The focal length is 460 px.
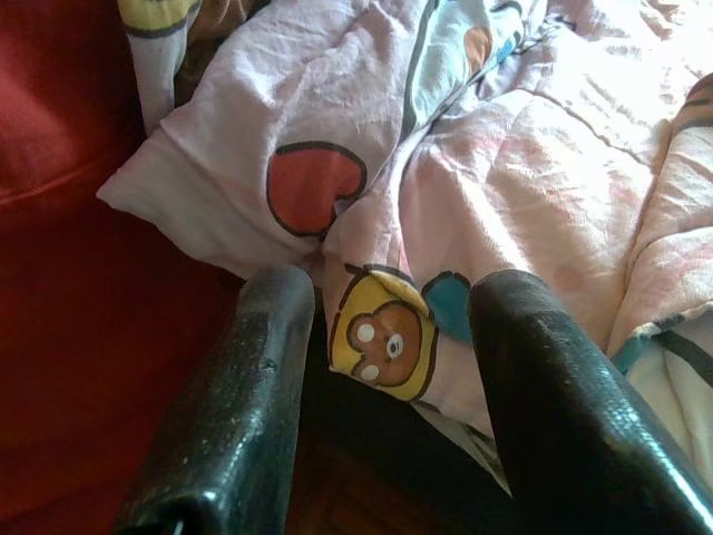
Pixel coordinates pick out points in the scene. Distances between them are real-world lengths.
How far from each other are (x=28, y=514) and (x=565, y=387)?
416 millimetres

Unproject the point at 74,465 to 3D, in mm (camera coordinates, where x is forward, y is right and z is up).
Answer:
(336, -215, -151)

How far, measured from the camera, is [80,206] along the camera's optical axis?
24.0 centimetres

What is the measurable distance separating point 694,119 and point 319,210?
245 mm

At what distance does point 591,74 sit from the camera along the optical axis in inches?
12.65

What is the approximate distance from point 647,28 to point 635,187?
0.26 metres

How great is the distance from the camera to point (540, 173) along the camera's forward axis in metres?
0.26

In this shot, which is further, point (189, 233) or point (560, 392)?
point (189, 233)

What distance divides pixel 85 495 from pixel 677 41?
64.1cm

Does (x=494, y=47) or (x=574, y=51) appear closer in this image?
(x=494, y=47)

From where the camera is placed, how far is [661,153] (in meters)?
0.27

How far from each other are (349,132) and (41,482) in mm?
329

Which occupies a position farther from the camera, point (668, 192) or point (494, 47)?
point (494, 47)

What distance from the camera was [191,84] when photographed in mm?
238

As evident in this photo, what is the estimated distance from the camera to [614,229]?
0.23m

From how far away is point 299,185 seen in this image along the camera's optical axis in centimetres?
25.3

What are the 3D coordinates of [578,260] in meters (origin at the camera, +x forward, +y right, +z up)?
(0.231, 0.114, 0.003)

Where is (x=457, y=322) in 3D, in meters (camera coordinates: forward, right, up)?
(0.253, 0.056, -0.032)

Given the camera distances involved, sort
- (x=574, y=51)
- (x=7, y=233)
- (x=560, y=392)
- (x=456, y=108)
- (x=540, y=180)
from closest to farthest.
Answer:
(x=560, y=392) < (x=7, y=233) < (x=540, y=180) < (x=456, y=108) < (x=574, y=51)

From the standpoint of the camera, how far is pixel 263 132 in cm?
22.9

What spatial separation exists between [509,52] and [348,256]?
20.2cm

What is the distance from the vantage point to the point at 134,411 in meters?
0.35

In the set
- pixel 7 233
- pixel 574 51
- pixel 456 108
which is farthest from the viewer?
pixel 574 51
